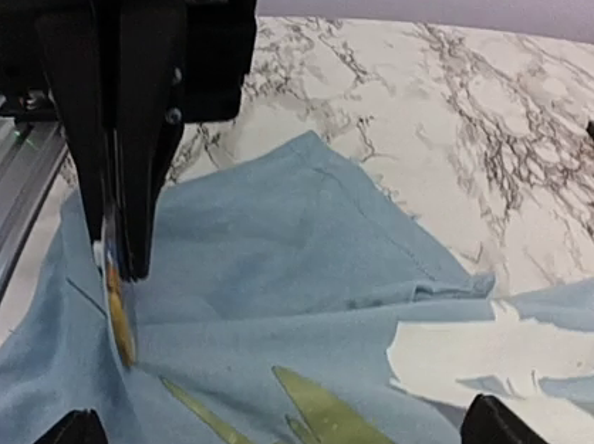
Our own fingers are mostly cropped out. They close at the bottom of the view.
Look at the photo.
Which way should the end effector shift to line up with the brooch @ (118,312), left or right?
Left, as far as I can tell.

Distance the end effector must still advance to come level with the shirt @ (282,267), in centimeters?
14.4 cm ahead.

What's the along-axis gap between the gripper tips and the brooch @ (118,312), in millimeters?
I'd say 25 mm.

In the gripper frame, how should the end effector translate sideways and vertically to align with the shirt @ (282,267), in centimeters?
Move the gripper 0.6 cm right and 5.5 cm down.

